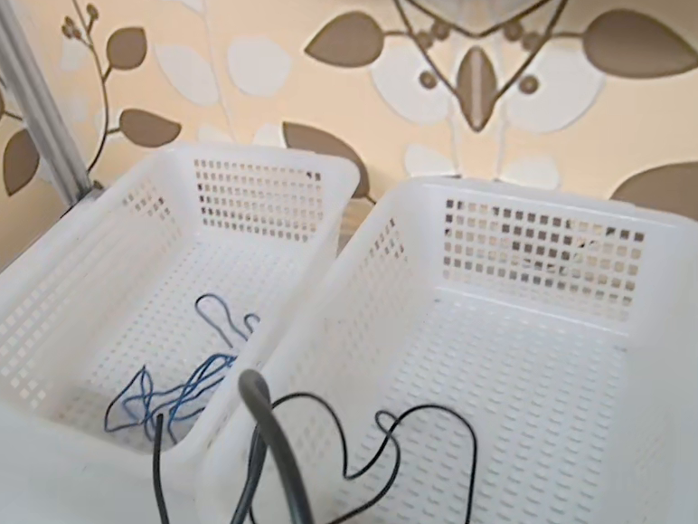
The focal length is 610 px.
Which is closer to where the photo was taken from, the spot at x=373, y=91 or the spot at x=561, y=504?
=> the spot at x=561, y=504
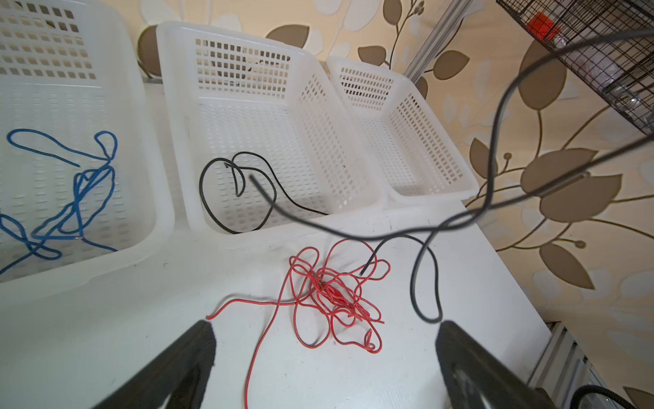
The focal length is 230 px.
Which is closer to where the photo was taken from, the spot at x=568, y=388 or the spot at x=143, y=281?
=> the spot at x=143, y=281
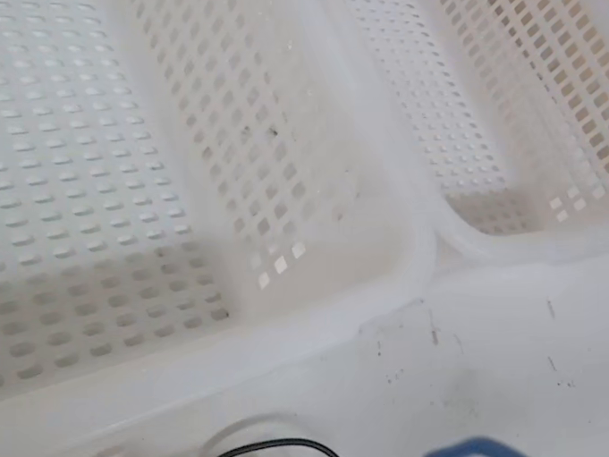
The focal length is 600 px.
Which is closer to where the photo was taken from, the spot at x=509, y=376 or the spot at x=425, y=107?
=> the spot at x=509, y=376
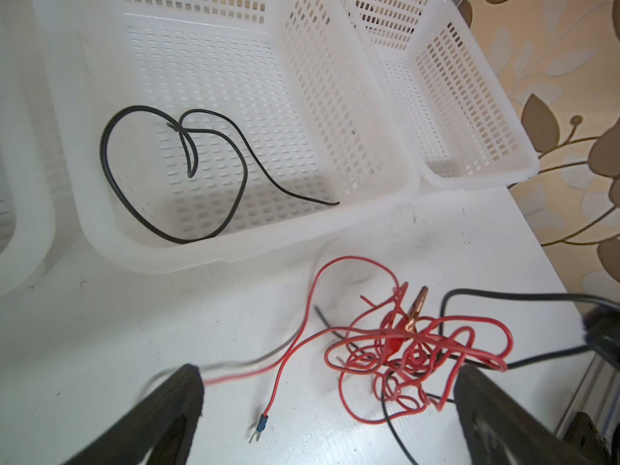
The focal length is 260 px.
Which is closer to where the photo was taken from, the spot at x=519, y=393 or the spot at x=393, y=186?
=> the spot at x=393, y=186
